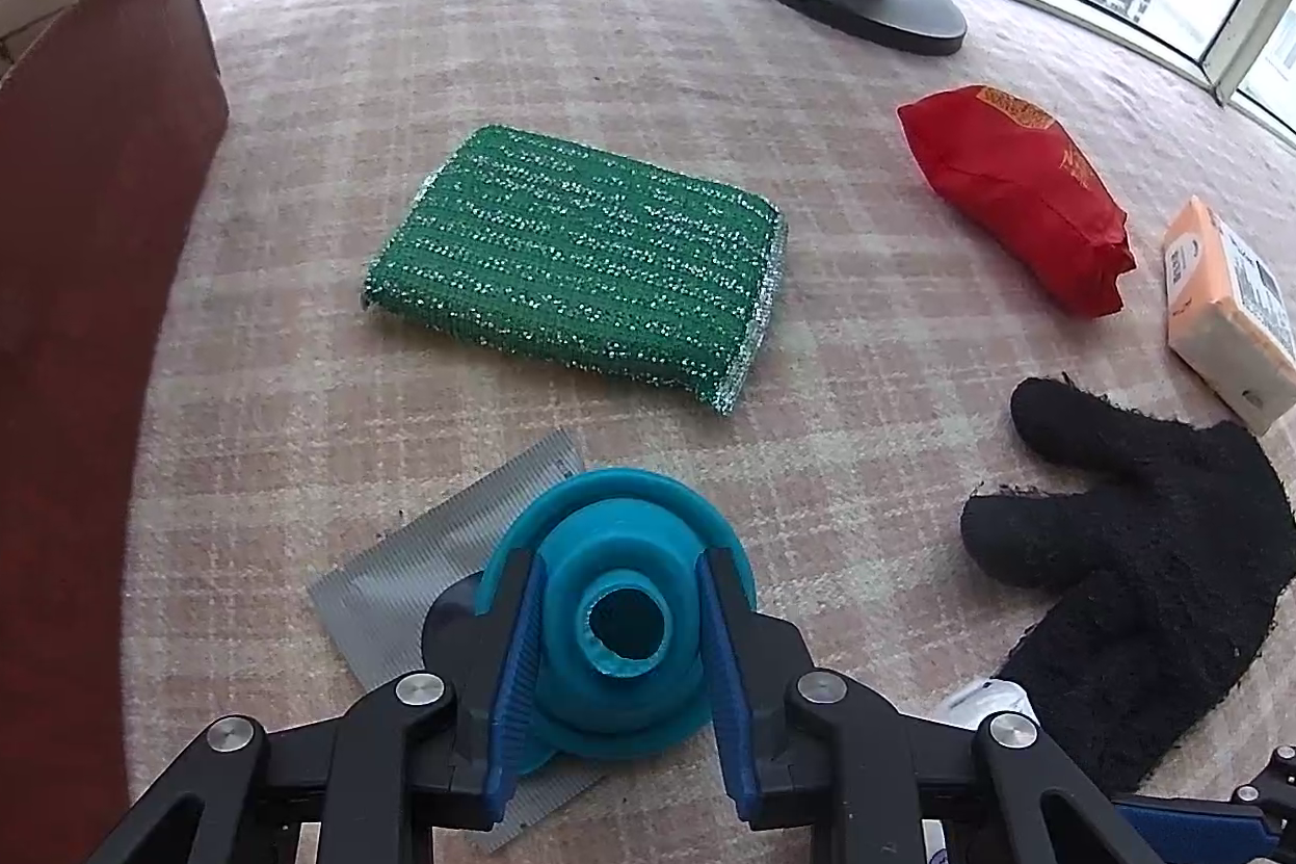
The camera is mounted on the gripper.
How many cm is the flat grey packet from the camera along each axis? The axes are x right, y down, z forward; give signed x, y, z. (-4.9, 4.1, 14.3)
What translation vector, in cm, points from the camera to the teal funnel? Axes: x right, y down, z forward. (0.0, 3.8, 11.7)
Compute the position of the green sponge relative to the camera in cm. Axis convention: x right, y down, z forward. (-1.2, -3.9, 17.7)
